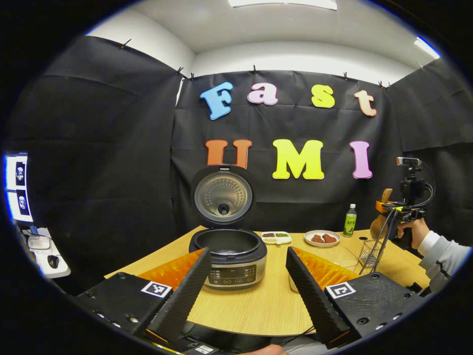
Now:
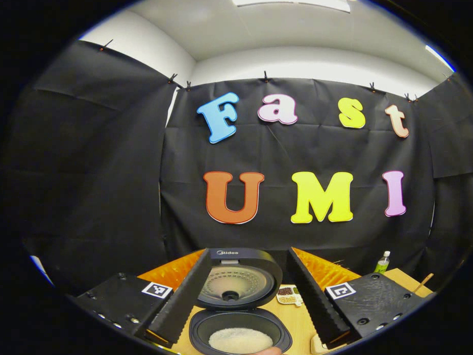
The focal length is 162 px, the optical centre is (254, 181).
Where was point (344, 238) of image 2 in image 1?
[318, 194]
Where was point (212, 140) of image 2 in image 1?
[212, 117]
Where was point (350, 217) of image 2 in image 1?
[321, 176]
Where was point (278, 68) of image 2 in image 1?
[267, 60]
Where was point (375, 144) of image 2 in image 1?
[343, 120]
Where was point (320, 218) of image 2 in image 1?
[296, 175]
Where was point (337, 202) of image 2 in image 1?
[309, 163]
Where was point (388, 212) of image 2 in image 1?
[355, 175]
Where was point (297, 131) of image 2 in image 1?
[278, 110]
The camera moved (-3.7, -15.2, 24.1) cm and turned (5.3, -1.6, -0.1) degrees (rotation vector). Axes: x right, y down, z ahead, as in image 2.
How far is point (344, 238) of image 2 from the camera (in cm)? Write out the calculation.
Same point in image 1: (318, 194)
Lens distortion: too large to triangulate
Depth ≈ 68.1 cm
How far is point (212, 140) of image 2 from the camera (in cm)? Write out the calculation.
Same point in image 1: (212, 117)
Lens distortion: too large to triangulate
Depth ≈ 81.9 cm
